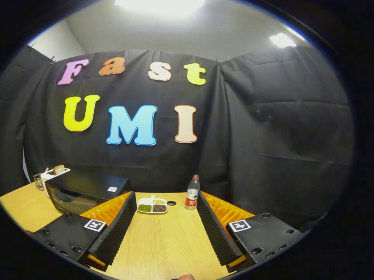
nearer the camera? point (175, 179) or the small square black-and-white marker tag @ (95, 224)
the small square black-and-white marker tag @ (95, 224)
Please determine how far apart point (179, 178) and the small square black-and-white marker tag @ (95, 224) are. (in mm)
677mm
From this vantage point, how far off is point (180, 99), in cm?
70.1cm
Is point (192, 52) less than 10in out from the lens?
no
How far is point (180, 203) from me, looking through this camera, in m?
0.466m
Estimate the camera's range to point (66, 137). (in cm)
49.2cm
